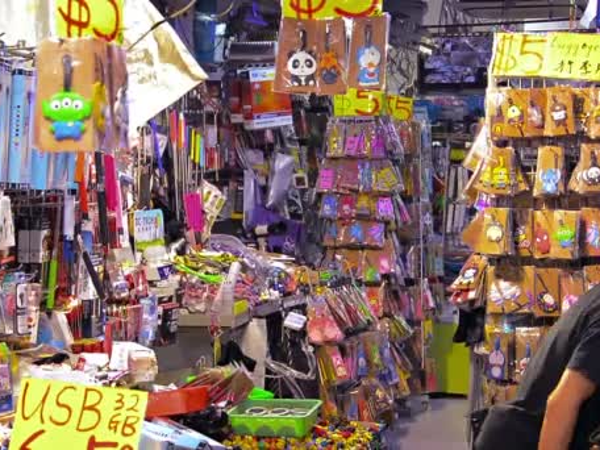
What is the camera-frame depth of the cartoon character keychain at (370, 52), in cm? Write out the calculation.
Edge pixels: (370, 25), (367, 87)
Physical span across the line of sight ≈ 26.3 cm
Span in pixels = √((370 − 367)² + (87 − 25)²) = 62 px
Focal length ≈ 1050 px
Distance = focal length × physical span ÷ span in pixels = 1050 × 26.3 ÷ 62 = 445.4 cm
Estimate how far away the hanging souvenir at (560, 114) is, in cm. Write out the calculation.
Edge pixels: (560, 86), (559, 136)
Physical span across the line of sight ≈ 27.1 cm
Span in pixels = √((560 − 559)² + (136 − 86)²) = 50 px
Distance = focal length × physical span ÷ span in pixels = 1050 × 27.1 ÷ 50 = 569.1 cm
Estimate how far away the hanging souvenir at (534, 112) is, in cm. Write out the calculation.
Edge pixels: (537, 87), (534, 136)
Physical span across the line of sight ≈ 27.2 cm
Span in pixels = √((537 − 534)² + (136 − 87)²) = 49 px
Distance = focal length × physical span ÷ span in pixels = 1050 × 27.2 ÷ 49 = 582.9 cm
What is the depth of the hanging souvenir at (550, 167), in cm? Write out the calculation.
Edge pixels: (548, 145), (548, 195)
Physical span across the line of sight ≈ 27.7 cm
Span in pixels = 195 − 145 = 50 px
Distance = focal length × physical span ÷ span in pixels = 1050 × 27.7 ÷ 50 = 581.7 cm
